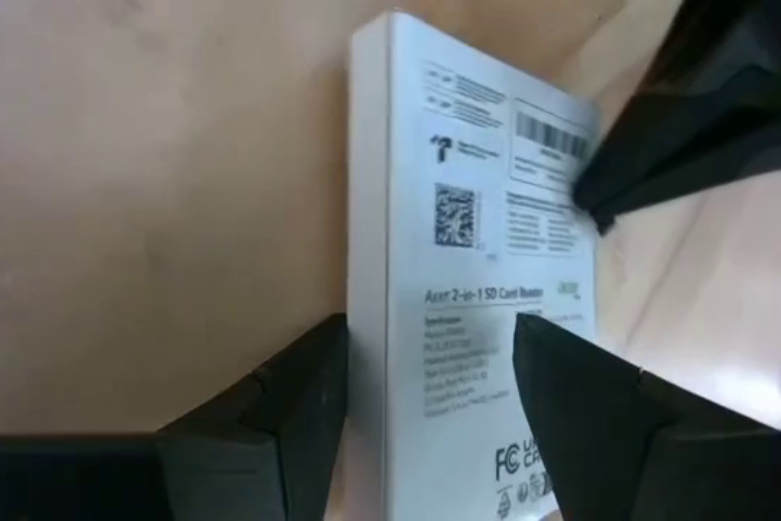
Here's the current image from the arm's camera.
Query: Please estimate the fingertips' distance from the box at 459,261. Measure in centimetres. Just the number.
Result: 1.8
